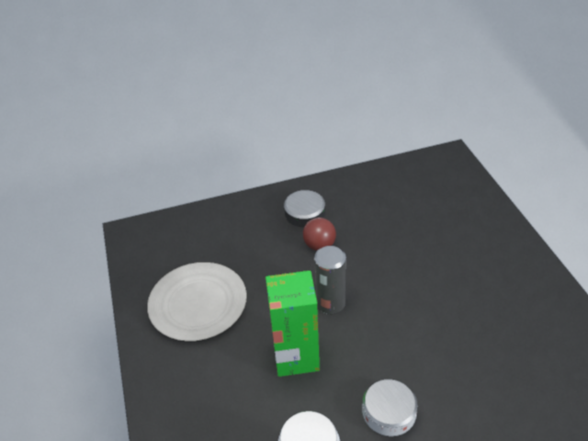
[request] How far is the point at (294,326) from me, looking through this camera? No need to be exact. Use a full sentence.
[reply] Along the camera's viewing axis, the point at (294,326) is 1.0 m out.
[request] Report the point-to-point distance between the box at (294,322) and the ball at (319,233). No need to be exact. Use a full sentence.
[reply] The actual distance between the box at (294,322) and the ball at (319,233) is close to 0.3 m.
[request] Check whether the distance from the camera to the ball at (319,233) exceeds 0.8 m. (yes/no)
[reply] Yes.
